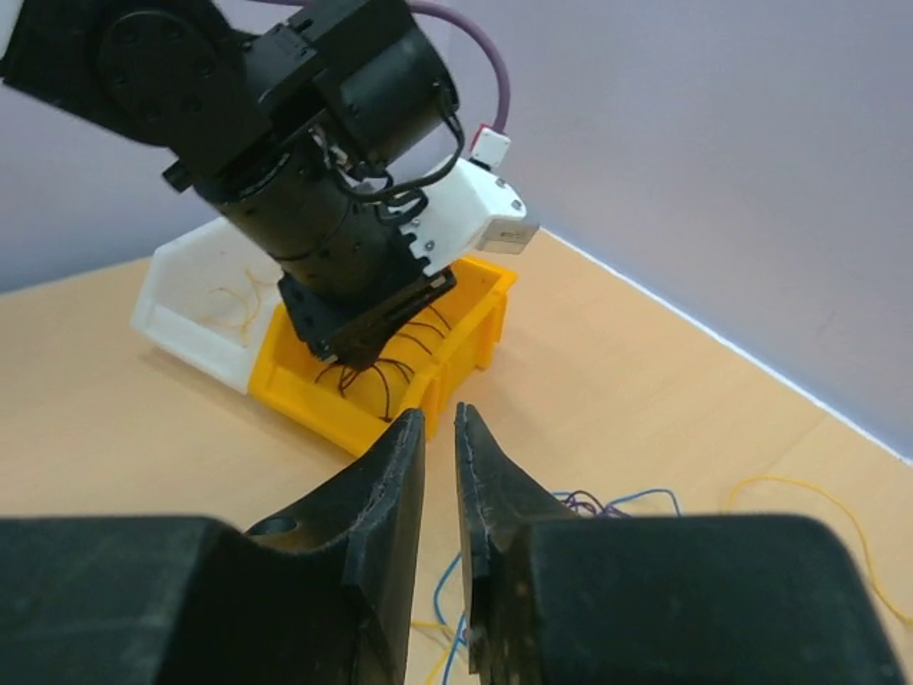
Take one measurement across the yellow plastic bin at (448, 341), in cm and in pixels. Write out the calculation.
Real size ~ 19.1 cm
Edges: (256, 397), (501, 333)
Size in the image = sqrt((501 - 256)**2 + (397 - 333)**2) = 253 px
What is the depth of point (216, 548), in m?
0.037
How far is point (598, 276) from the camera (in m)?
0.592
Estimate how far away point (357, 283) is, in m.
0.306
